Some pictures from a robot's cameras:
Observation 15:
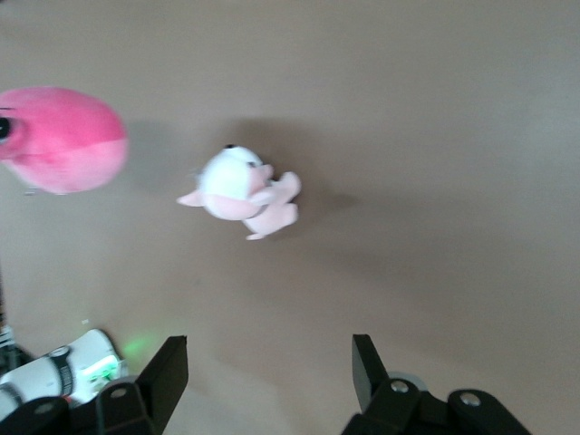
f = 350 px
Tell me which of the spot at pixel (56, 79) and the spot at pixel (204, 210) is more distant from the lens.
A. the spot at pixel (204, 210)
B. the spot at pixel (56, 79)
B.
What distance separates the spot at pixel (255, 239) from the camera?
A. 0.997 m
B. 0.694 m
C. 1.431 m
B.
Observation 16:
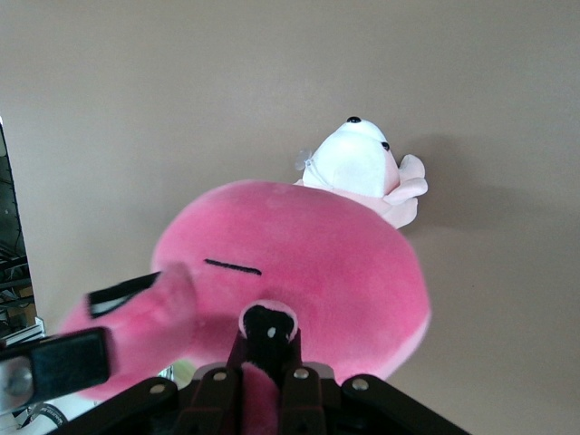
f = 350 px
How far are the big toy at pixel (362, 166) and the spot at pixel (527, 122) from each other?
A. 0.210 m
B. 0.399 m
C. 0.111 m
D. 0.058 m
A.
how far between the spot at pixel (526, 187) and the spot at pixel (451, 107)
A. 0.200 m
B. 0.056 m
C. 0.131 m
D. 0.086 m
C.
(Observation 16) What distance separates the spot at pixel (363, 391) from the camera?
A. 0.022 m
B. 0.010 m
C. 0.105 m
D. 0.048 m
C.
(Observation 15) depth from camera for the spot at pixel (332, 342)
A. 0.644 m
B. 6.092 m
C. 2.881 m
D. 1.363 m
A.
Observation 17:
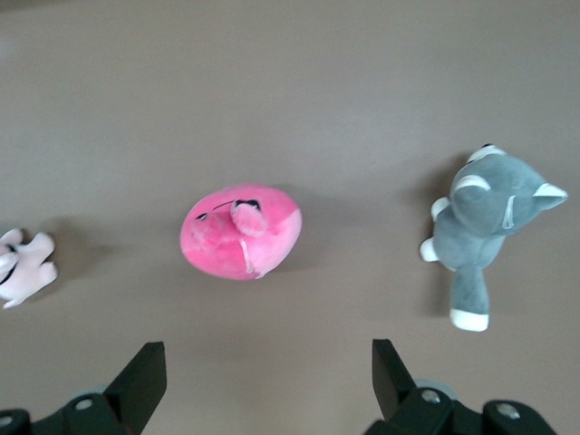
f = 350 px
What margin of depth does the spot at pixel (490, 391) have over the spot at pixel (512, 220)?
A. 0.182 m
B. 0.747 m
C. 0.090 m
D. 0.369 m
A.
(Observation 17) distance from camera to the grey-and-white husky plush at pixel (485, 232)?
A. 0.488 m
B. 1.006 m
A.
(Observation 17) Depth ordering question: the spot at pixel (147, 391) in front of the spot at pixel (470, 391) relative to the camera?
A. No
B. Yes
B.
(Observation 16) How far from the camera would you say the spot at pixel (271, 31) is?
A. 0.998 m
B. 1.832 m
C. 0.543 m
C.
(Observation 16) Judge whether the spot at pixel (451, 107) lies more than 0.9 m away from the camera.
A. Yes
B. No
B.
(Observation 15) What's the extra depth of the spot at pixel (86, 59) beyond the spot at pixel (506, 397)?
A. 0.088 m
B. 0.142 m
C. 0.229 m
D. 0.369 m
D.
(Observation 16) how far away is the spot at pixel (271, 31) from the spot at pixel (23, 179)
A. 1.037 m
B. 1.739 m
A.
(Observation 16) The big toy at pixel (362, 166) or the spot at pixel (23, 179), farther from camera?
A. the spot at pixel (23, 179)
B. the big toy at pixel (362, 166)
A.
